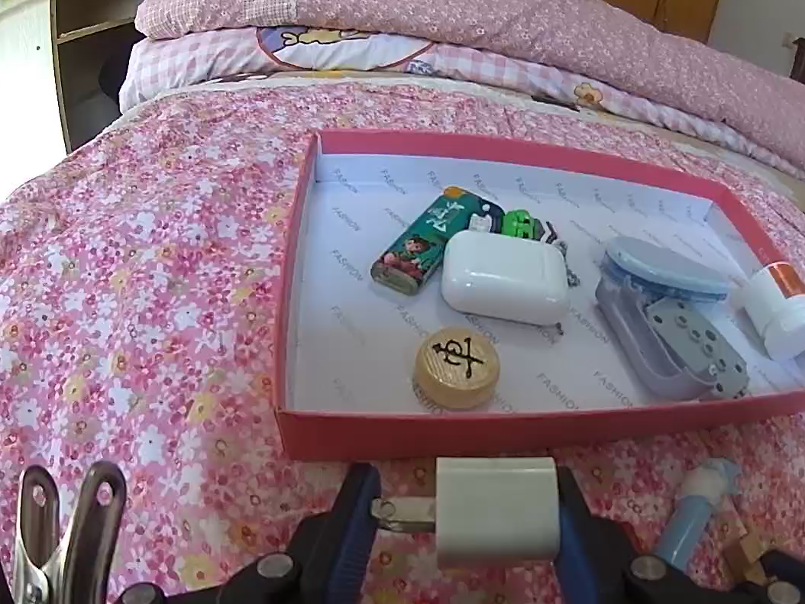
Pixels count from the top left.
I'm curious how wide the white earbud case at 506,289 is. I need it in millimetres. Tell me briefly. About 54 millimetres, judging by the image.
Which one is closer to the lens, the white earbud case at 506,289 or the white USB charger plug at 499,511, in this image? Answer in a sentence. It's the white USB charger plug.
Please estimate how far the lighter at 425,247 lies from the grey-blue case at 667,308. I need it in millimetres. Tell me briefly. Just about 125 millimetres.
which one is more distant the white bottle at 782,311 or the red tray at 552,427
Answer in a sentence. The white bottle, it's more distant.
